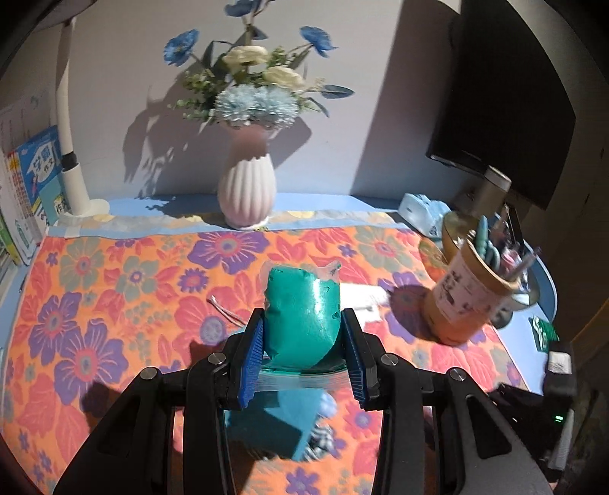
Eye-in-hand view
Prompt: Left or right: which direction should I push the orange floral cloth near (106, 308) to widen its gap from the photo's centre line?
Response: left

Prompt: Which half of the picture would contain the part of the orange floral cloth near (106, 308), left or right, after a flip that keeps the left and right edges where they are?
Response: left

